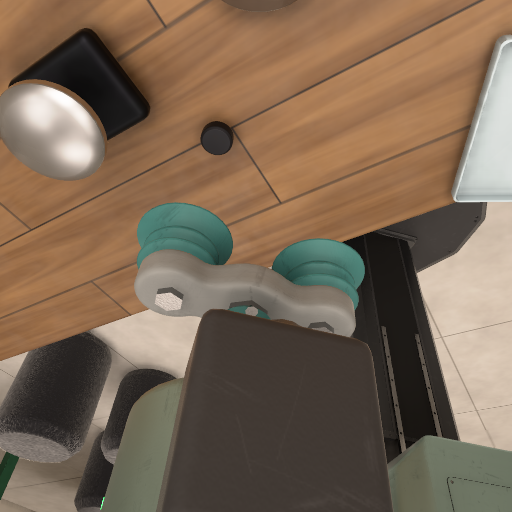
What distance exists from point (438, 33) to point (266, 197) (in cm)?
27.7

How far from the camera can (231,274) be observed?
0.131 metres

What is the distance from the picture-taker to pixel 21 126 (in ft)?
1.425

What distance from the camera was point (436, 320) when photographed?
2.049 m

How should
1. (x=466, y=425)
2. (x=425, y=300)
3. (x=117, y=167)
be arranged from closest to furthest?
(x=117, y=167)
(x=425, y=300)
(x=466, y=425)

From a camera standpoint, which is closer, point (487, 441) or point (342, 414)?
point (342, 414)

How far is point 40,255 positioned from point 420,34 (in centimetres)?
63.2

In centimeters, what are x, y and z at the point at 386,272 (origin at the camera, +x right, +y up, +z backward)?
(36.5, -4.6, -123.5)

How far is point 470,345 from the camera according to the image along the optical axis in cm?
216.3

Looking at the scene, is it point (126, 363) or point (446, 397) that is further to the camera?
point (126, 363)

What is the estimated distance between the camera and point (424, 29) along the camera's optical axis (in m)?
0.450

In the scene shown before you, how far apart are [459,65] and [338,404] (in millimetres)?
505

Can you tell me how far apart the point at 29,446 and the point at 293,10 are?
2.214m

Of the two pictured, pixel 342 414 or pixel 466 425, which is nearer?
pixel 342 414

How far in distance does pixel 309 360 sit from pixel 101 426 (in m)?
3.454

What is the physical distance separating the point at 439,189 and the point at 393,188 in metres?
0.060

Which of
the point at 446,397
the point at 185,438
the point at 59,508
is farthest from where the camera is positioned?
the point at 59,508

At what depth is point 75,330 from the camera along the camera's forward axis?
0.870m

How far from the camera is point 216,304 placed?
0.443 feet

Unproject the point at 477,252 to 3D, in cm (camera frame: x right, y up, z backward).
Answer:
(87.2, 1.4, -174.0)

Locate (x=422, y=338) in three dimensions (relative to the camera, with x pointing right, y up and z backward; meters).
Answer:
(0.414, -0.205, -1.098)

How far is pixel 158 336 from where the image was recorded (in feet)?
7.542

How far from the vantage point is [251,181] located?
595 mm
